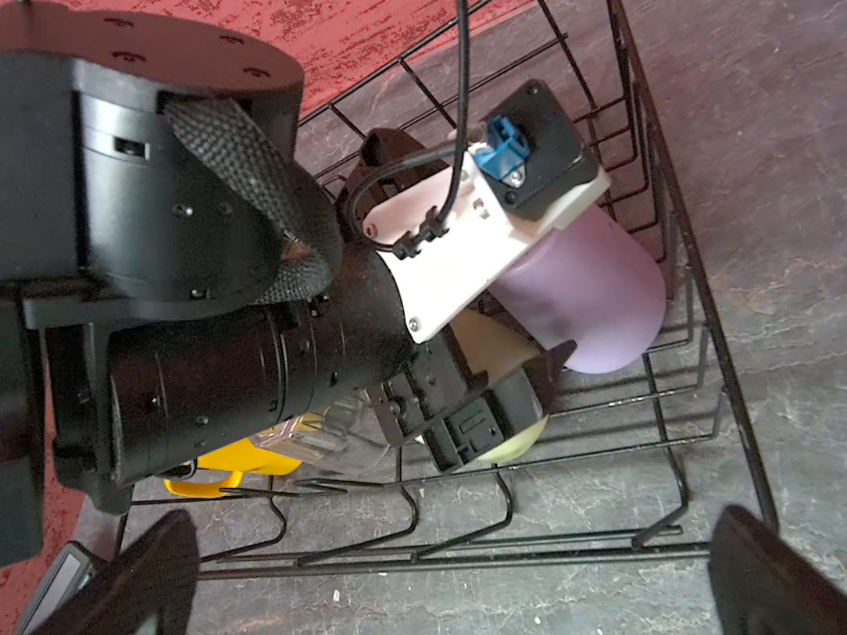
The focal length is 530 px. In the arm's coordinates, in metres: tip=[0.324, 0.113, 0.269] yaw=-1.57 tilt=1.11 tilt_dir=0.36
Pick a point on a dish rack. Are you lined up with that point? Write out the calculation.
Dish rack: at (634, 424)
Where the gripper would land, going straight down: (733, 568)
Offset right in the picture ≈ -0.038 m
Offset up in the picture ≈ 0.073 m
Picture right, in the arm's axes = (cos(yaw), sin(yaw)) = (cos(-1.57), sin(-1.57)) = (0.001, -1.000)
Picture up, in the arm's axes = (-sin(yaw), cos(yaw)) = (1.000, 0.001)
Move = offset right * picture right + offset up * picture up = -0.038 * (0.001, -1.000) + 0.073 * (1.000, 0.001) = (0.073, 0.038) m
New position = tip + move = (0.324, 0.113) + (0.073, 0.038) = (0.397, 0.151) m
Distance to move = sqrt(0.073^2 + 0.038^2) = 0.082 m
Lined up (within 0.02 m)? 0.082 >= 0.02, so no
